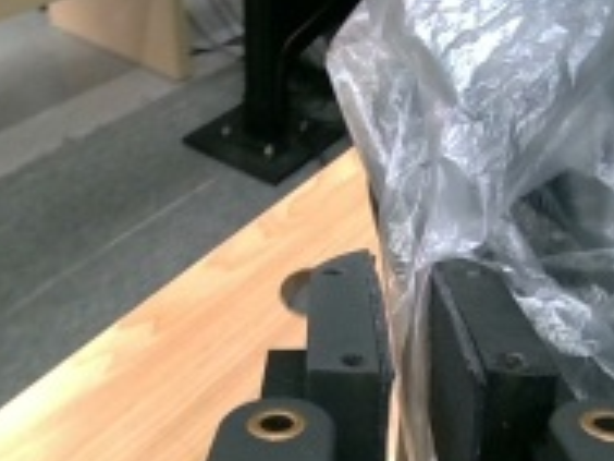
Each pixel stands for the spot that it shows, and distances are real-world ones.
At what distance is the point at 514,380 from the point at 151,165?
5.707 ft

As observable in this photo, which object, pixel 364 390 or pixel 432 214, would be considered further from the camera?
pixel 432 214

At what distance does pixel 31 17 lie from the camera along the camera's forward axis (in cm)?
241.0

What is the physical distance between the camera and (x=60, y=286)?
1.436m

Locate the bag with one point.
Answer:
(560, 73)

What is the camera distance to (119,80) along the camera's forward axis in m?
2.097

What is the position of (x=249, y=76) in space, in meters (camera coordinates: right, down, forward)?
(-0.135, -0.367, 1.734)

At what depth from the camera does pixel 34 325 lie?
1.353 meters

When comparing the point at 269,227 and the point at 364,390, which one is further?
the point at 269,227

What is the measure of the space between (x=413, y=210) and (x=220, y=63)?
6.959ft

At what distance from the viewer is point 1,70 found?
83.92 inches

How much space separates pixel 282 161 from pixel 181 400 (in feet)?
4.406

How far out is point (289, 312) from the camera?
0.480 meters

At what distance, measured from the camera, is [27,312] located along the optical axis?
137.8 centimetres

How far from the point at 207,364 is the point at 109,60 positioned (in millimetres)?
1908

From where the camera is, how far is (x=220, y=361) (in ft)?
1.462

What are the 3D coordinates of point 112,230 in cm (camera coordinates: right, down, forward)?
(-42.3, 0.2, 156.9)

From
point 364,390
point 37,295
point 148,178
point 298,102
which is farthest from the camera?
point 298,102
